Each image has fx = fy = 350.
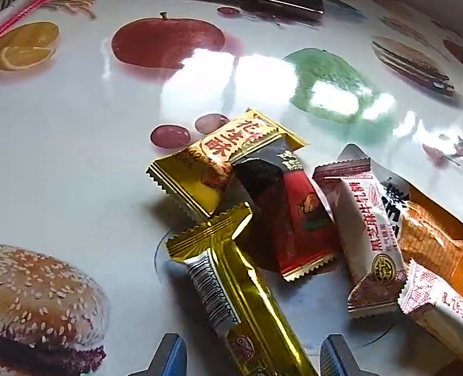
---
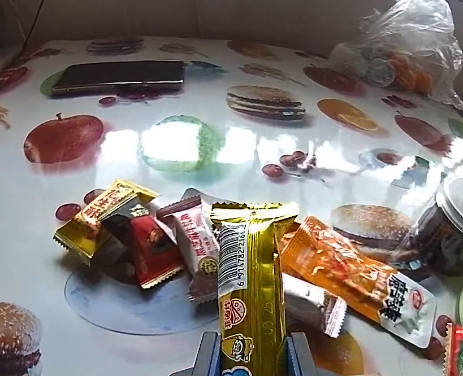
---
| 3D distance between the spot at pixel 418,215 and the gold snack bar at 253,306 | 9.9 inches |
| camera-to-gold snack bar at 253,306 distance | 4.3 inches |
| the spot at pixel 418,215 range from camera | 11.6 inches |
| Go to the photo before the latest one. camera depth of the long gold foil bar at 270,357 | 4.0 inches |
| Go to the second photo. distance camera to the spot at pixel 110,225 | 8.5 inches |
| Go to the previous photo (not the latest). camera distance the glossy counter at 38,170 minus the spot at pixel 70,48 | -2.6 inches |
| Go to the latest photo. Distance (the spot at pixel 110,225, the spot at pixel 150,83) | 8.9 inches |
